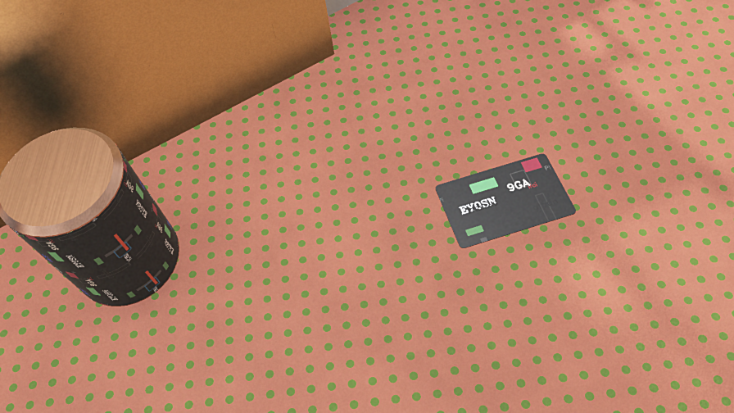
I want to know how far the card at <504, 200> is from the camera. 47.9 centimeters
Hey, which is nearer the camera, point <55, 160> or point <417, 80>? Point <55, 160>
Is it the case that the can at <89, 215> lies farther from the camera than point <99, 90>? No
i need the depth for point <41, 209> 37.4 centimeters
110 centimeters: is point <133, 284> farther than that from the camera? No
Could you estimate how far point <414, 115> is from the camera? 52.5 centimeters
